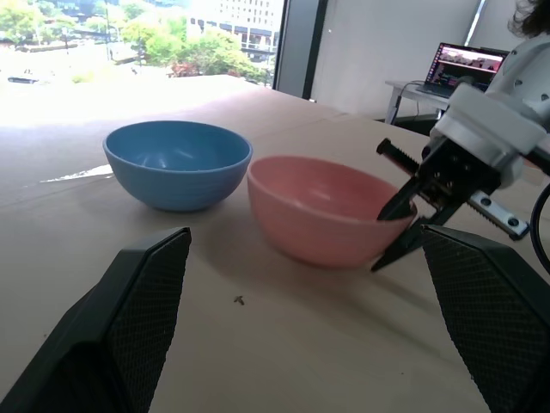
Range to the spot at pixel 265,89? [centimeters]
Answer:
91.3 centimeters
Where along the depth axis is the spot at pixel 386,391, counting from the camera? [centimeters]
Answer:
18.3 centimeters
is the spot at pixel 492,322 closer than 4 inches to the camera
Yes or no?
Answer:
yes
